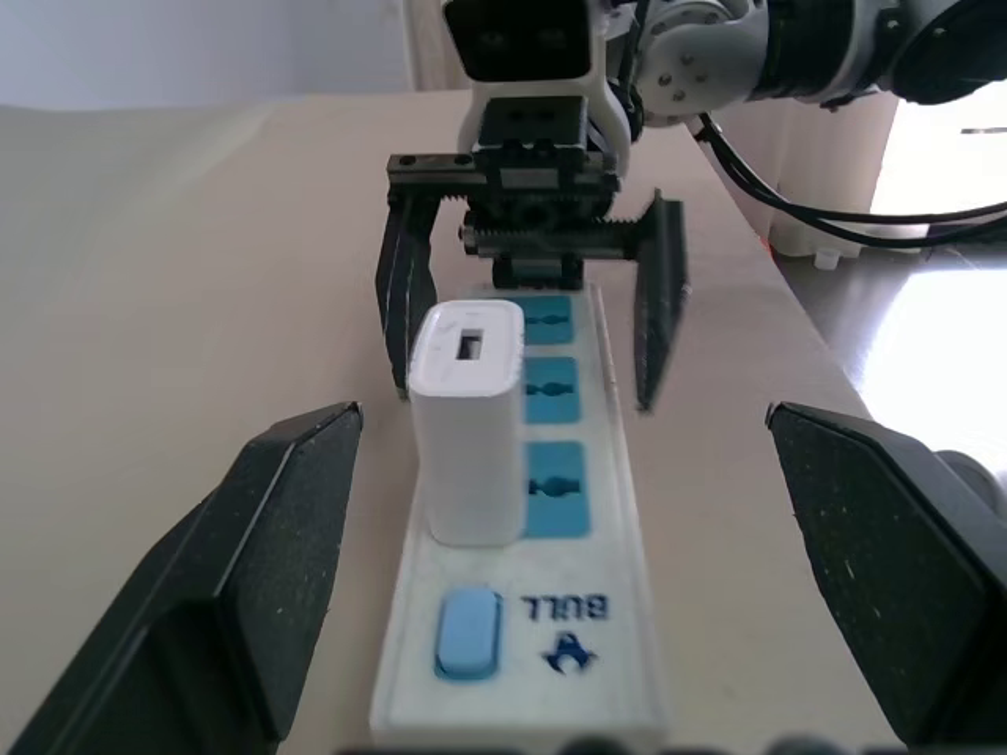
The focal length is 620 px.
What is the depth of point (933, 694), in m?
0.063
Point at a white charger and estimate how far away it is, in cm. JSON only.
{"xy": [466, 370], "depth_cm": 12.4}
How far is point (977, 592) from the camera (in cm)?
5.7
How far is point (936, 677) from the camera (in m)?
0.063
